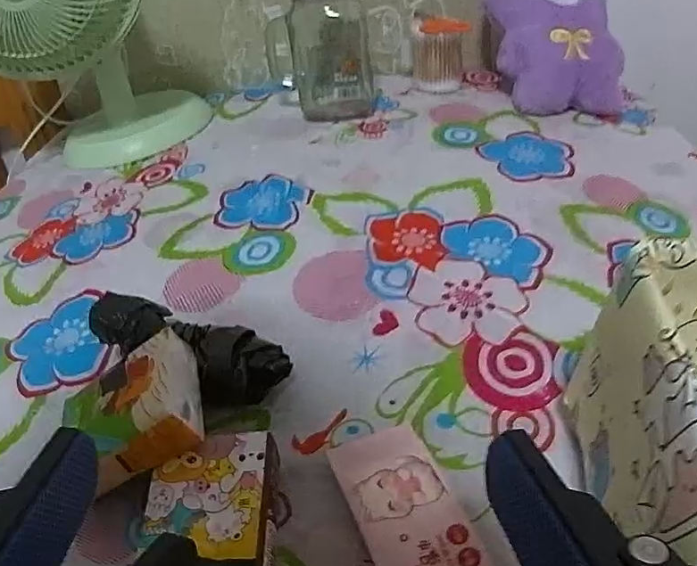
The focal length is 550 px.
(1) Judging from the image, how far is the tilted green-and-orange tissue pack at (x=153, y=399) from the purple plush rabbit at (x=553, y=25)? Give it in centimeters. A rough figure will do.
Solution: 48
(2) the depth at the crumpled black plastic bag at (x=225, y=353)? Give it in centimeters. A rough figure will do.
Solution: 24
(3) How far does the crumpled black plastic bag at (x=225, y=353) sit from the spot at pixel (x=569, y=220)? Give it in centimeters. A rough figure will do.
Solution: 25
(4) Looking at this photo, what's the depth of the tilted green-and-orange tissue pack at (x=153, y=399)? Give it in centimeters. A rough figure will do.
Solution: 20
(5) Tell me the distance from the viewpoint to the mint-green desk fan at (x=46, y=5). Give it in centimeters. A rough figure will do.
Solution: 36
